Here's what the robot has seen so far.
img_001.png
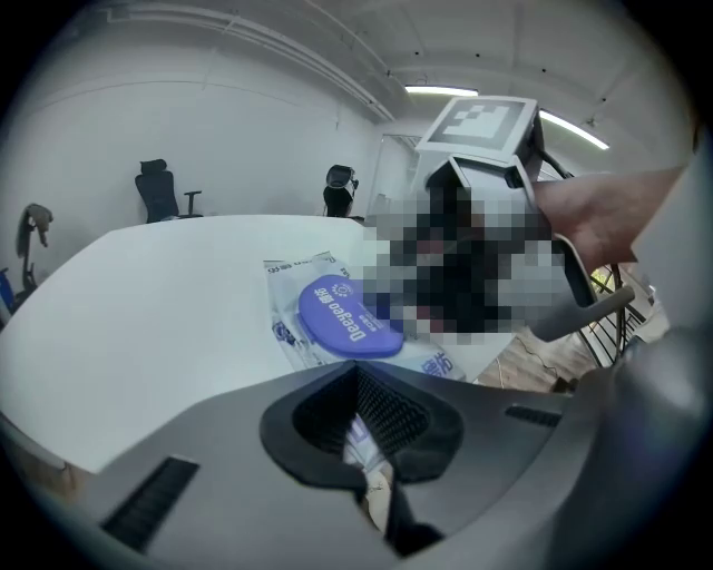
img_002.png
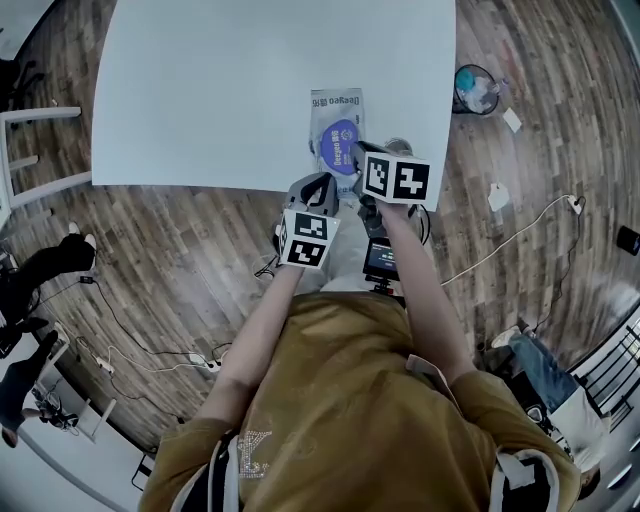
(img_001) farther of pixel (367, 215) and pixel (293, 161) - pixel (367, 215)
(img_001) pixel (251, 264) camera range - 24 centimetres
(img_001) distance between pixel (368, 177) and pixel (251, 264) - 471 centimetres
